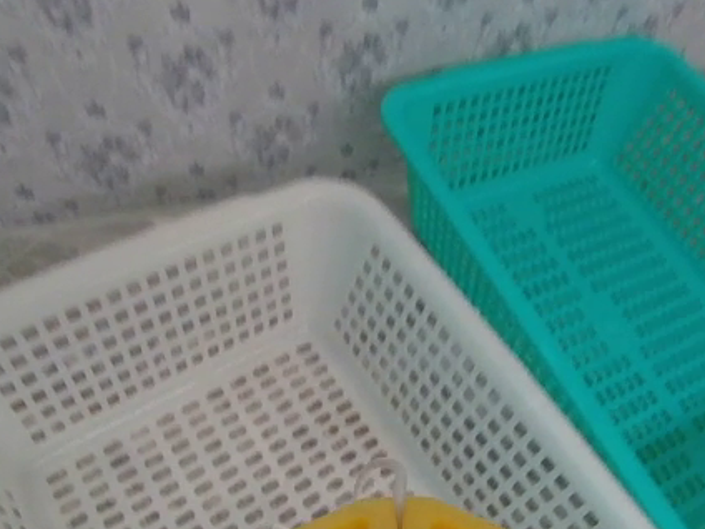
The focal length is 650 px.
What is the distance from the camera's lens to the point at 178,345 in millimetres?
379

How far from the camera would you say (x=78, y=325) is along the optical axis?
1.086 feet

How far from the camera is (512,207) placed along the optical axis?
0.52 meters

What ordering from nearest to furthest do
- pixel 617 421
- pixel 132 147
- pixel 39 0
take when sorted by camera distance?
1. pixel 39 0
2. pixel 617 421
3. pixel 132 147

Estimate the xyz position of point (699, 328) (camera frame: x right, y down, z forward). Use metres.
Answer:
(0.261, 0.048, 0.474)

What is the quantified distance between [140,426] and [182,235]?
121 millimetres

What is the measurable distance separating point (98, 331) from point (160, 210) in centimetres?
17.6

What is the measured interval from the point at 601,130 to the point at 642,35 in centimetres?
7.9

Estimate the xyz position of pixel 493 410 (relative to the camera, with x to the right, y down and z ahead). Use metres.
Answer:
(0.072, 0.075, 0.328)

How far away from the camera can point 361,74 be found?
0.46m

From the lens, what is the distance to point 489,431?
0.34 meters

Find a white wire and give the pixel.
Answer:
[401,478]

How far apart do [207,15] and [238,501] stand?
0.28 m

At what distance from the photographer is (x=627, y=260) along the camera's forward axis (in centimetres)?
50.5

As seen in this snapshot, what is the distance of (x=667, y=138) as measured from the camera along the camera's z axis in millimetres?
507

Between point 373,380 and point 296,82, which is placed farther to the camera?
point 296,82

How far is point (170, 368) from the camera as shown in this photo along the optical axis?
38.5 cm

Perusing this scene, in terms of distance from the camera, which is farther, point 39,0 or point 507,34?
point 507,34
